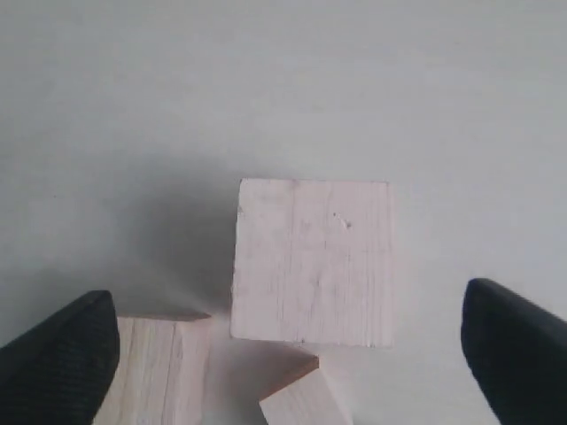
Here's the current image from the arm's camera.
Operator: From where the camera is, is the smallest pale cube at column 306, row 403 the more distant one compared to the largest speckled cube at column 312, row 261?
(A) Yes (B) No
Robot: (A)
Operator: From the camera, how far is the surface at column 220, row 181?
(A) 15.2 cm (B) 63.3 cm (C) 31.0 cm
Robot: (C)
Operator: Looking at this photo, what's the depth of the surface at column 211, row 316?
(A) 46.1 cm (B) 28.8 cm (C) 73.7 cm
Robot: (B)
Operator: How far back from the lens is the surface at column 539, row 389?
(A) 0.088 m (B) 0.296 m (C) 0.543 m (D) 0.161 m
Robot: (A)
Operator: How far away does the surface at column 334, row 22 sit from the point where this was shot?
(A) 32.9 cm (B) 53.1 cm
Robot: (A)
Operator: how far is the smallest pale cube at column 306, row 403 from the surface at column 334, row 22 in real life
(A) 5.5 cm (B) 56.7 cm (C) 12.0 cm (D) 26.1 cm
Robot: (D)
